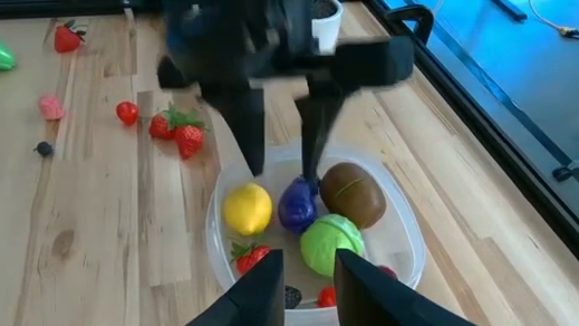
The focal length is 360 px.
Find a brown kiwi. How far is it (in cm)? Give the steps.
Pixel: (350, 192)
Edges: (323, 176), (384, 212)
Apparent span = √((384 - 323)² + (212 - 176)²) = 71 px
Physical span ≈ 6.3 cm
Depth = focal length · physical span / apparent span = 360 · 6.3 / 71 = 31.9 cm
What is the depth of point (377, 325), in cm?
7.1
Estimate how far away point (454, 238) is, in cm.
35.8
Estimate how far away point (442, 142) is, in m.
0.450
